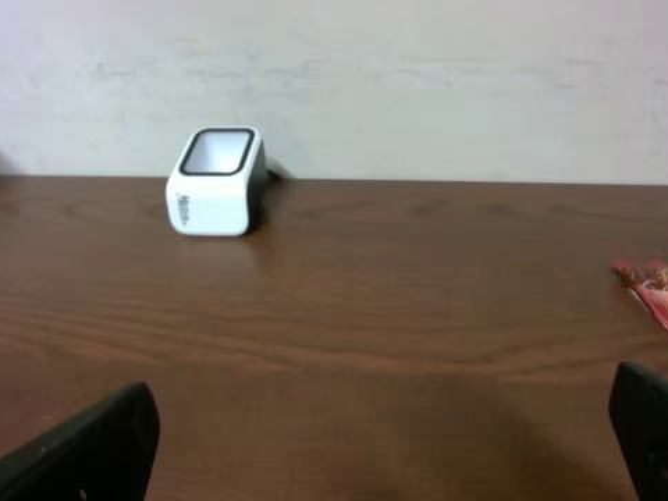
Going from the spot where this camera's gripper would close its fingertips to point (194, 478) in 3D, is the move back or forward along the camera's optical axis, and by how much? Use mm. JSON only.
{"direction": "forward", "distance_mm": 171}

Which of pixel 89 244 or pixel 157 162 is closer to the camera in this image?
pixel 89 244

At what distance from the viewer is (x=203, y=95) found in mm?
582

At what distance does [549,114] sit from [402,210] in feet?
0.685

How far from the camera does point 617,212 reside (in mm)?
498

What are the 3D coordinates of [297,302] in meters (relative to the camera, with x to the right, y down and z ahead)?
(-0.031, 0.045, 0.397)

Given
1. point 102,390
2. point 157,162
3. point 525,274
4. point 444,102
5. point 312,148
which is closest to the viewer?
point 102,390

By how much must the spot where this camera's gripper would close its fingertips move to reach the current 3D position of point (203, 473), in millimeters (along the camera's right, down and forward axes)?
(-82, 95, 173)

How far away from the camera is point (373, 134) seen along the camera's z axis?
0.569 metres

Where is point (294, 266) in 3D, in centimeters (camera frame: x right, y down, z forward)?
(-3.7, 1.6, 44.5)

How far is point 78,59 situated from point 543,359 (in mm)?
631

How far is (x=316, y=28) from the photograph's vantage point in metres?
0.516

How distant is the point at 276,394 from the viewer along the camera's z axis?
31.3 cm

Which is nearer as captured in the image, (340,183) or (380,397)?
(380,397)

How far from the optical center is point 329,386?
1.034ft

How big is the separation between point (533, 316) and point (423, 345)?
99mm

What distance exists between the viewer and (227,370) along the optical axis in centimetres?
33.6

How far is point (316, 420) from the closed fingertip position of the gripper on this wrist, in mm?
212

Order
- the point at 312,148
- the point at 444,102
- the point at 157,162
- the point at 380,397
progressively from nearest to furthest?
the point at 380,397, the point at 444,102, the point at 312,148, the point at 157,162

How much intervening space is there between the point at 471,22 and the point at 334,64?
0.526ft

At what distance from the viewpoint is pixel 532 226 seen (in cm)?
48.3

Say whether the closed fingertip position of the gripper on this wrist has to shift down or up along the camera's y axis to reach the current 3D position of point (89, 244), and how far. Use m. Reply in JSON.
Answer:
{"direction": "up", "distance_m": 0.041}

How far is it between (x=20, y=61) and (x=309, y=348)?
55.7 cm

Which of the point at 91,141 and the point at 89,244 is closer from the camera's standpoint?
the point at 89,244

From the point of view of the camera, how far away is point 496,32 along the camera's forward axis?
481mm

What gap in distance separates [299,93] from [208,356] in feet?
1.144

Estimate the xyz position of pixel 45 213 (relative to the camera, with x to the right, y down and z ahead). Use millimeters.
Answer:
(-350, -45, 578)
